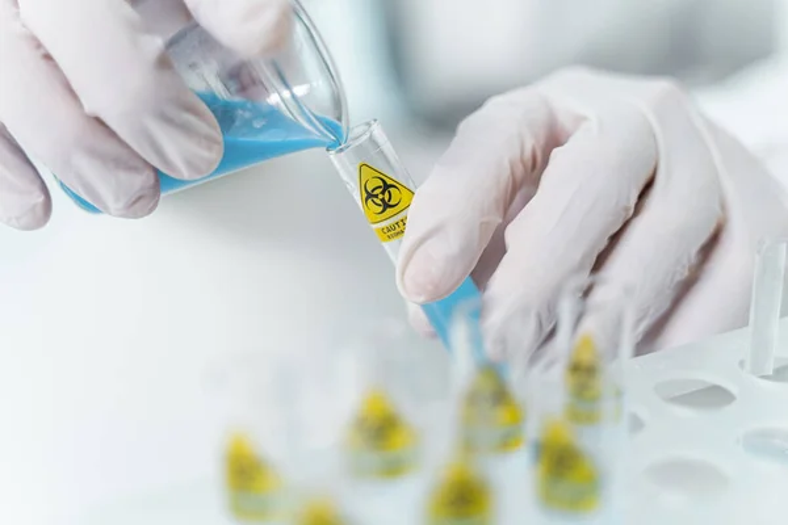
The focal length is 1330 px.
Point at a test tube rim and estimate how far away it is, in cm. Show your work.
Position in the image: (357, 138)
Endpoints: (328, 152), (380, 126)
Span in pixels = √((380 - 328)² + (152 - 126)²) = 58 px
Actual span ≈ 1.6 cm
Distance from the camera = focal length × actual span / span in pixels = 1330 × 1.6 / 58 = 36.7 cm
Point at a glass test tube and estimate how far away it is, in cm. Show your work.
Position in the image: (389, 205)
Endpoints: (352, 129), (449, 347)
Span in pixels = √((449 - 352)² + (347 - 129)²) = 239 px
Actual span ≈ 6.5 cm
Distance from the camera = focal length × actual span / span in pixels = 1330 × 6.5 / 239 = 36.2 cm
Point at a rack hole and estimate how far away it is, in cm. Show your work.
Position in the image: (695, 394)
Endpoints: (654, 389), (734, 399)
Span in pixels = √((734 - 654)² + (399 - 389)²) = 81 px
Actual span ≈ 2.2 cm
Distance from the camera = focal length × actual span / span in pixels = 1330 × 2.2 / 81 = 36.1 cm
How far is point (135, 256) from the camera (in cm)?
54.8
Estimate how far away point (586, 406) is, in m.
0.308
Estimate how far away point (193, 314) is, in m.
0.536
